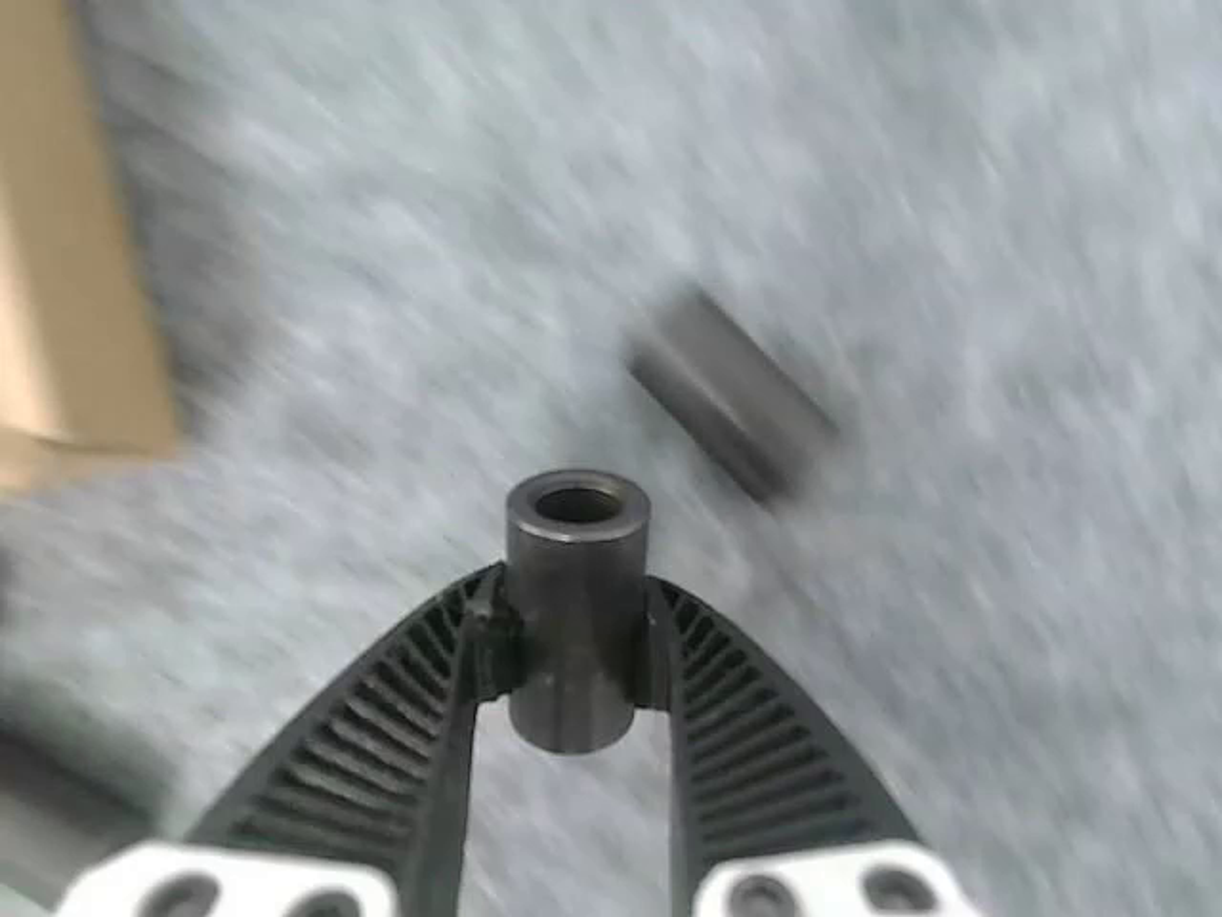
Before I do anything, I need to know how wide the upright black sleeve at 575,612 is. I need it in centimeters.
roughly 1.8cm
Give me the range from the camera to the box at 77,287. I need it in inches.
roughly 5.3in
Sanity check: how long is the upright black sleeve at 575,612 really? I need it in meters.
roughly 0.040m
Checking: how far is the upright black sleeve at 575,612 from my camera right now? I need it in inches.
roughly 4.4in
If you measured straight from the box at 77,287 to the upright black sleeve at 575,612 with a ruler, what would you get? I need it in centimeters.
roughly 9.5cm
